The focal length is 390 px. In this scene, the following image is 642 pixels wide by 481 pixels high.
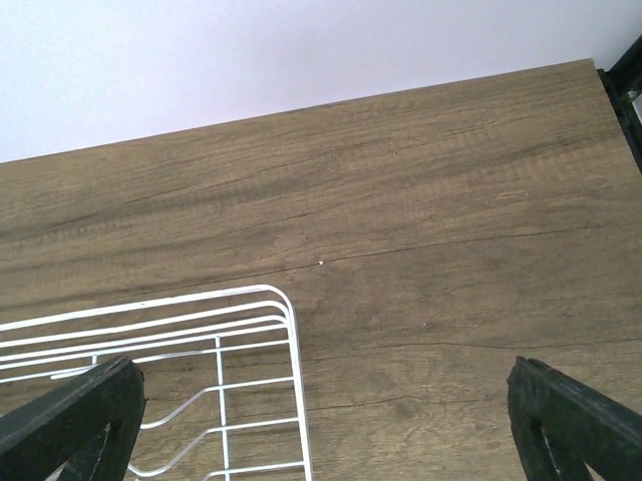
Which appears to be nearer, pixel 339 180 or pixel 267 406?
pixel 267 406

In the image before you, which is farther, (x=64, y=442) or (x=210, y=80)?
(x=210, y=80)

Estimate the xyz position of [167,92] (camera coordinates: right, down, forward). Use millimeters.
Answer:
(-142, -138, 362)

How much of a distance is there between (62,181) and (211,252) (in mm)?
189

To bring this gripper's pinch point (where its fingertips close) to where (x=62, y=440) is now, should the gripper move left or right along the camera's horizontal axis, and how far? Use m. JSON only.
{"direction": "left", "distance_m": 0.046}

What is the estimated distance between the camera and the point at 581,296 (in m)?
0.326

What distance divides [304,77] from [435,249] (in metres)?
0.201

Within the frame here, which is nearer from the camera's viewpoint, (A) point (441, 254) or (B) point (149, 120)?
(A) point (441, 254)

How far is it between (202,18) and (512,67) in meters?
0.300

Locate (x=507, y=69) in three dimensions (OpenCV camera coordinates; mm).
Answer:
(190, -173, 392)

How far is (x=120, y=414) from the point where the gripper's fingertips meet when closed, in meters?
0.046

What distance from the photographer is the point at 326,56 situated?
0.346m

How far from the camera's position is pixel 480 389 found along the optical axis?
31.4 cm

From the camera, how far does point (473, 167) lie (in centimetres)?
37.0

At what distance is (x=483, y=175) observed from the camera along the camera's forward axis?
1.202 feet

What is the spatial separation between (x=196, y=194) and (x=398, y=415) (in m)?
0.276

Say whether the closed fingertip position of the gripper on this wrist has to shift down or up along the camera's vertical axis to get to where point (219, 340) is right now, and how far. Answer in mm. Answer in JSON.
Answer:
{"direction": "down", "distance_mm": 48}

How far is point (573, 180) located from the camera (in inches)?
14.02

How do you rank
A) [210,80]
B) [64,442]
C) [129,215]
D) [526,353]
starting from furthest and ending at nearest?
1. [129,215]
2. [210,80]
3. [526,353]
4. [64,442]

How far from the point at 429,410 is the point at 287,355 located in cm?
12.5

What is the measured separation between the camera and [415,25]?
32.5 centimetres

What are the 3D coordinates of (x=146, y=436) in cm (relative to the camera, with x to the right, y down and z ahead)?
(-14.6, 16.6, 32.9)

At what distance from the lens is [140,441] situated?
12.92 inches

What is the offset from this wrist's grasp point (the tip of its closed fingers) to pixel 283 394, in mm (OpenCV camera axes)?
(-32, 95, 233)

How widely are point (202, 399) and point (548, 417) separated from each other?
0.311m

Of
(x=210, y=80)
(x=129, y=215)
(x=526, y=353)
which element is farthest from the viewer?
(x=129, y=215)

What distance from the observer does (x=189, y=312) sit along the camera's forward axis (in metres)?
0.356
